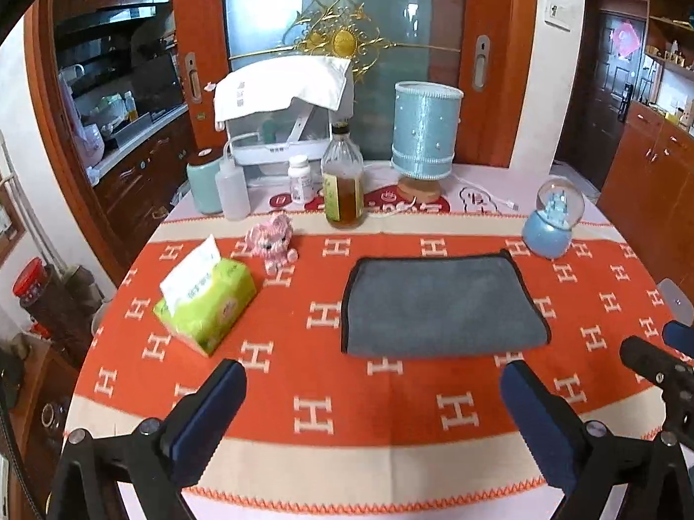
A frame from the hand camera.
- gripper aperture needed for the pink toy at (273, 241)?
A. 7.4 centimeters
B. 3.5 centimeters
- A
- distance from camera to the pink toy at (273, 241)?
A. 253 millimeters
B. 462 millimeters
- B
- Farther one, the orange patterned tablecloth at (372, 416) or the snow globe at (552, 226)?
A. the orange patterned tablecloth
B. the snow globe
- B
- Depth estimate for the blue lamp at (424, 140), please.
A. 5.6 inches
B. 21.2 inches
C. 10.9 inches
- B
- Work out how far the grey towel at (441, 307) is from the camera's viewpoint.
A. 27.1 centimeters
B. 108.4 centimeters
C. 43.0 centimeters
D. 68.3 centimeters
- C
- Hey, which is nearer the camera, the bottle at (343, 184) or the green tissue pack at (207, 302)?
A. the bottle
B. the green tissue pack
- B
